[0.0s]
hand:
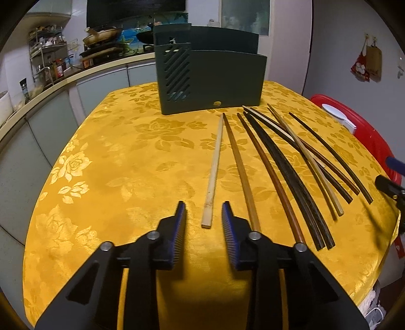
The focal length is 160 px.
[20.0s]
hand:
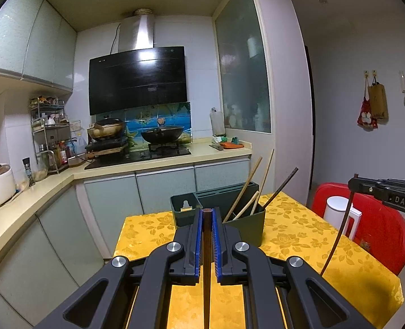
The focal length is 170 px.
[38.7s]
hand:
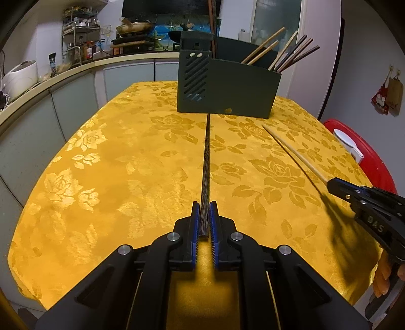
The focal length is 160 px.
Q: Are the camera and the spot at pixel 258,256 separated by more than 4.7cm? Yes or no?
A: Yes
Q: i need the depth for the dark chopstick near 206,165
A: 18.5cm
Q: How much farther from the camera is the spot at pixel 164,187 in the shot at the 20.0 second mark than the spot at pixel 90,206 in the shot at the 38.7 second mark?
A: 93.3cm
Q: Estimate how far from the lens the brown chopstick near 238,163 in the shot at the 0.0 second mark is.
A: 17.3cm
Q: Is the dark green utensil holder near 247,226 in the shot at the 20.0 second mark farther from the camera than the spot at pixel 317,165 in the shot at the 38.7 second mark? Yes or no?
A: Yes
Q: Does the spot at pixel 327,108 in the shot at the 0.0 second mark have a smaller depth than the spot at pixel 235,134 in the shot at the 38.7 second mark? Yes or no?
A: No
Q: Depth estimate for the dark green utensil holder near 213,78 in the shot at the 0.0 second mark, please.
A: 24.1cm
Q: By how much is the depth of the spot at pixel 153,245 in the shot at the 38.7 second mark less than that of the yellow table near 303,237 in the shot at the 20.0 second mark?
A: 33.7cm
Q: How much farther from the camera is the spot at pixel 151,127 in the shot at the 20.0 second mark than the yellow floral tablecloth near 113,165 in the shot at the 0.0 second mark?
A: 131.7cm
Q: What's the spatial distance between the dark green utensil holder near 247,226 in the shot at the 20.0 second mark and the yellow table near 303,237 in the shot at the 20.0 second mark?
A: 20.1cm
